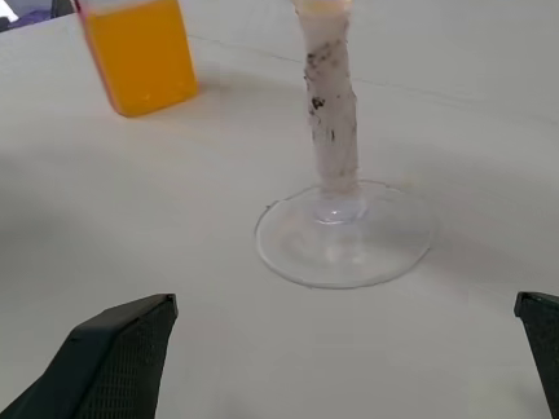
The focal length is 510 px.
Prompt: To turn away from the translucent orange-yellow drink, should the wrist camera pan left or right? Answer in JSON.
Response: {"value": "right"}

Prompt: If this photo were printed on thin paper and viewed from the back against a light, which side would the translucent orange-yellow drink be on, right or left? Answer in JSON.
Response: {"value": "right"}

